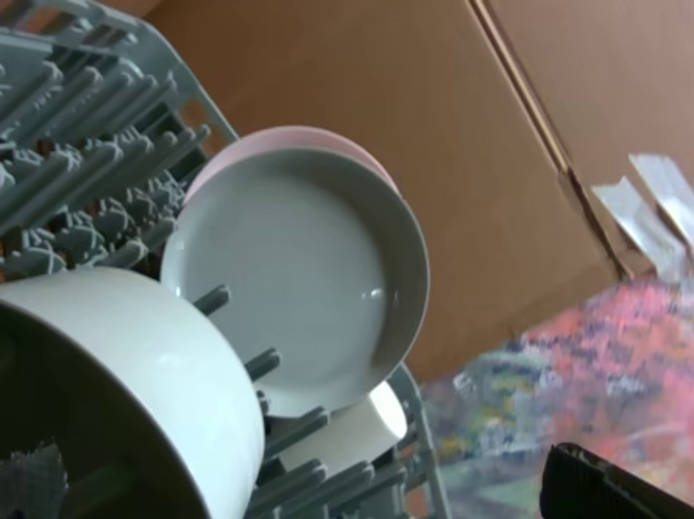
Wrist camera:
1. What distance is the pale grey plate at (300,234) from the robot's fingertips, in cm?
27.1 centimeters
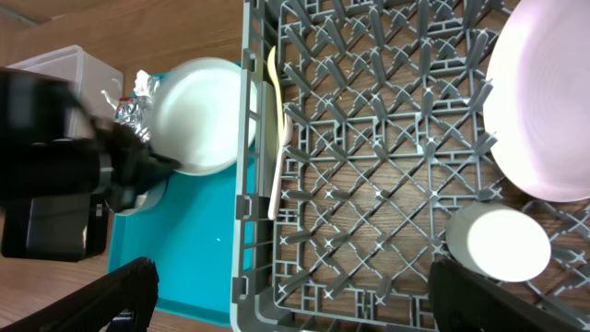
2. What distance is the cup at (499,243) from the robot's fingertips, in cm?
22.4 centimeters
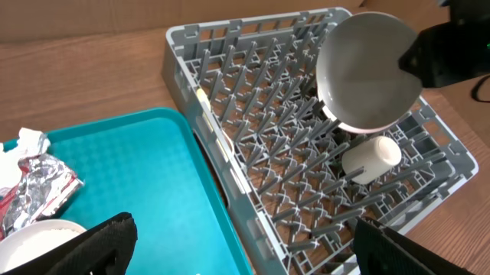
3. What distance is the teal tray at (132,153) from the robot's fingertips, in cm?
38.0 centimeters
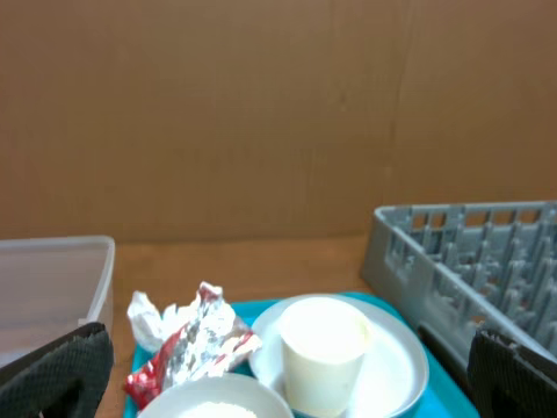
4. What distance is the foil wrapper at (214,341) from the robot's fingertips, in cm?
27.9 centimeters
